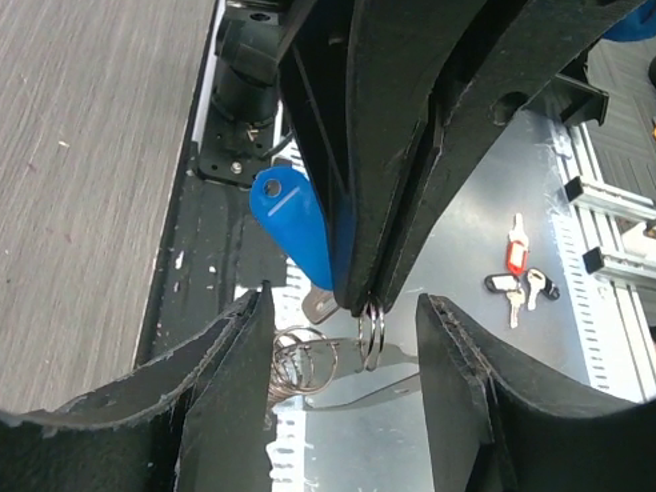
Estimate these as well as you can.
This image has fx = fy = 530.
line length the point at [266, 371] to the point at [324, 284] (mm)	47
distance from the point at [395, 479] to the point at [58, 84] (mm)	461
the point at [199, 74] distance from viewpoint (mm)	561
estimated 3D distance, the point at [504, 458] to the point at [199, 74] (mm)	561
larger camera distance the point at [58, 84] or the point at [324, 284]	point at [58, 84]
